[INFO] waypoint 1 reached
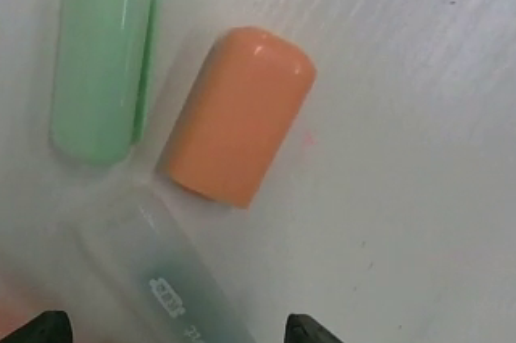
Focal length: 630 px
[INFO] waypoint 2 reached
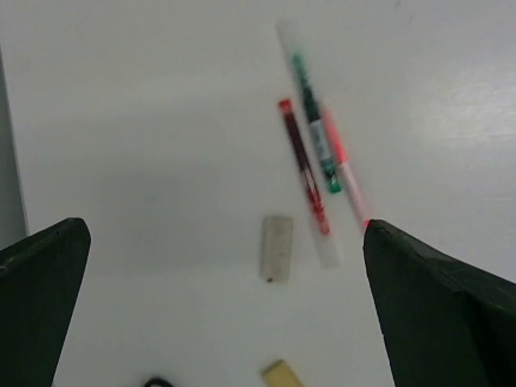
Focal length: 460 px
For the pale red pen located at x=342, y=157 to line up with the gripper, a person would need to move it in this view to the left.
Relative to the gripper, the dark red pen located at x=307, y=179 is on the right.
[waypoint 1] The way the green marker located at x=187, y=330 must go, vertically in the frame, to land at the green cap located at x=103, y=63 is up.
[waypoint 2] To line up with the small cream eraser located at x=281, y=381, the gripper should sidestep right.
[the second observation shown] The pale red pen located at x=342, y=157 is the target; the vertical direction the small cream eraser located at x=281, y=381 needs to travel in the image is up.
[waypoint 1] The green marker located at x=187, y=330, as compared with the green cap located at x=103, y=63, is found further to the right in the image.
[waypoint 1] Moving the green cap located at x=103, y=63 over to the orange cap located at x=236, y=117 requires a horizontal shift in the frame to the right.
